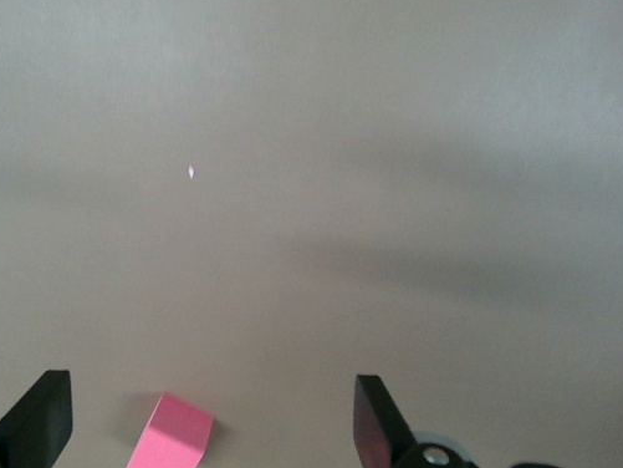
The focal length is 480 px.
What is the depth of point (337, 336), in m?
0.483
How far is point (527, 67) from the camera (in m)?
0.405
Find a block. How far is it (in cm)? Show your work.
Position in the image: (172, 444)
Edge pixels: (143, 431), (200, 458)
Span in pixels = √((200 - 143)² + (458 - 431)²) = 63 px
Physical span ≈ 6.2 cm
Distance from the camera = focal length · physical span / span in pixels = 480 · 6.2 / 63 = 47.2 cm
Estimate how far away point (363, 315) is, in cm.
47.5
